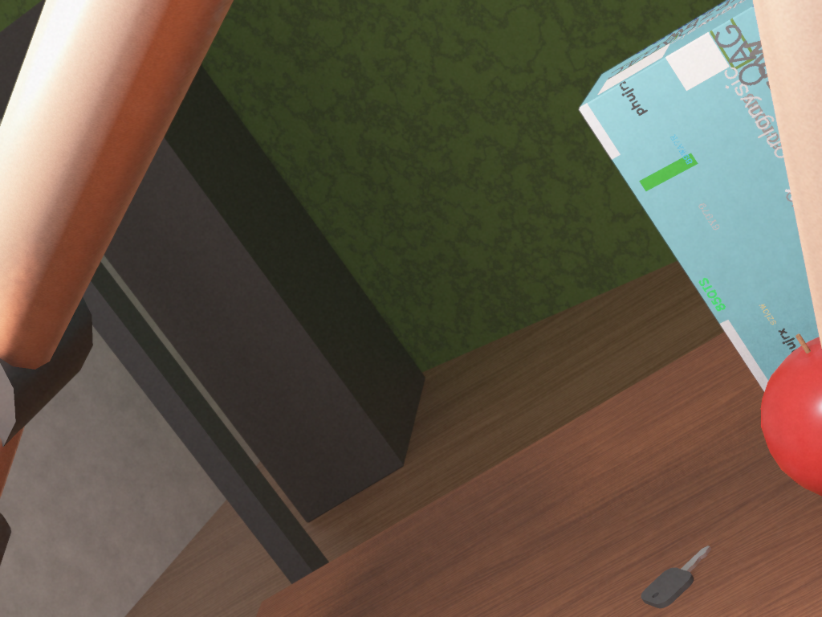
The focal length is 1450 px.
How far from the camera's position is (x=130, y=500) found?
13.222 feet

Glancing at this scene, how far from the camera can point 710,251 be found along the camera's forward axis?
0.807 m

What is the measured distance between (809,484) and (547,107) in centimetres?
291.2

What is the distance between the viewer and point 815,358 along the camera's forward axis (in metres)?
0.693

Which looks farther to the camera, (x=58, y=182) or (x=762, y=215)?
(x=762, y=215)

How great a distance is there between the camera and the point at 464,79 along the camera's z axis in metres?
3.608

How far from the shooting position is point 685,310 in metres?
3.259

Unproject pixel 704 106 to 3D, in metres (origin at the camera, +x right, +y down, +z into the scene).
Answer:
(0.156, -0.108, 0.771)

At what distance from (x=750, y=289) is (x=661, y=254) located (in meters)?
2.846

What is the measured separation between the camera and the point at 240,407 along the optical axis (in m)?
3.523

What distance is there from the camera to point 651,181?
0.800m

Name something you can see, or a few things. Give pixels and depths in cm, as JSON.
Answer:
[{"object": "key", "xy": [672, 582], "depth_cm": 75.2}]

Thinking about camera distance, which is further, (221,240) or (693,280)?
(221,240)

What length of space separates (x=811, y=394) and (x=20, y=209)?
376 mm

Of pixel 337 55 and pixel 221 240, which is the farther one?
pixel 337 55

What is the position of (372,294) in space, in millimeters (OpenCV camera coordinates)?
(-108, -40, 4098)

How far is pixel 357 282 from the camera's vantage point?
4100mm

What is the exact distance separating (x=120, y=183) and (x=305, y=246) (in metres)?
3.297
